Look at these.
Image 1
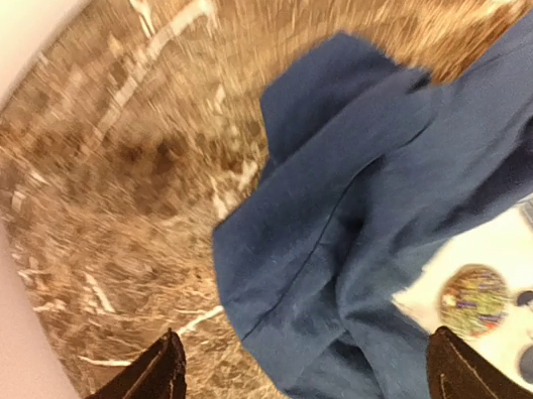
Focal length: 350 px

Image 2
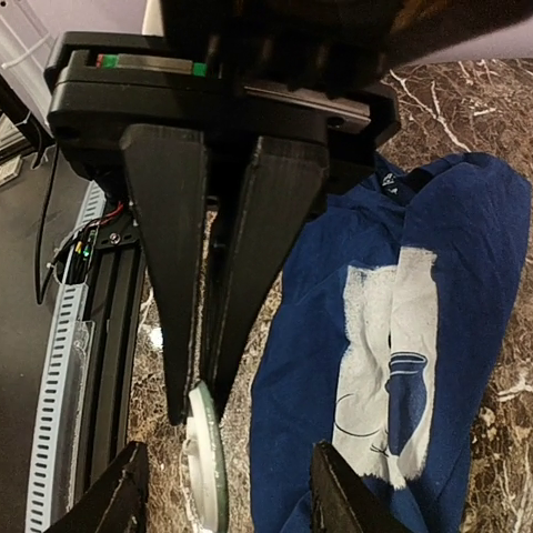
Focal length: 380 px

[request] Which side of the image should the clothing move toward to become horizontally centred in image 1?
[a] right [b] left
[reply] [b] left
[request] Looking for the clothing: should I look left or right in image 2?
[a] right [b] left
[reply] [a] right
